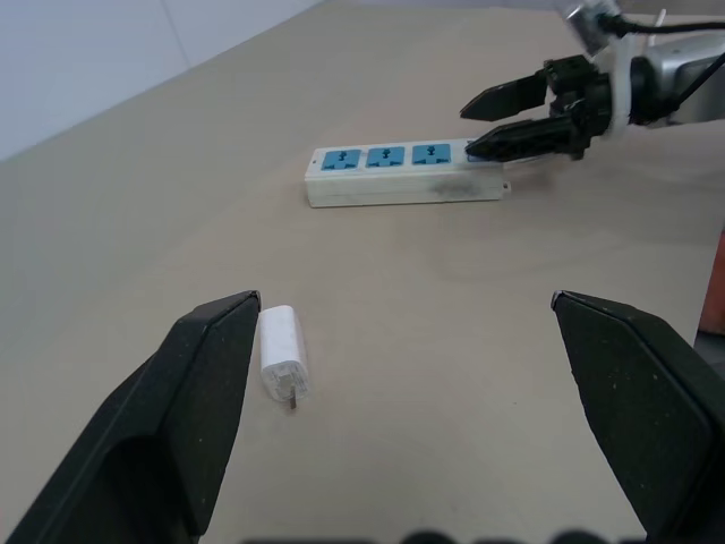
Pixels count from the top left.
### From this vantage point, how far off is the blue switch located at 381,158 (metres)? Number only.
0.405

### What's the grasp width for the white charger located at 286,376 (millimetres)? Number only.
26

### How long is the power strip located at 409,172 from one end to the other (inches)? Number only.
6.7

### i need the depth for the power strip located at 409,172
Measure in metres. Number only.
0.388

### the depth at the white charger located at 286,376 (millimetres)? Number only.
263

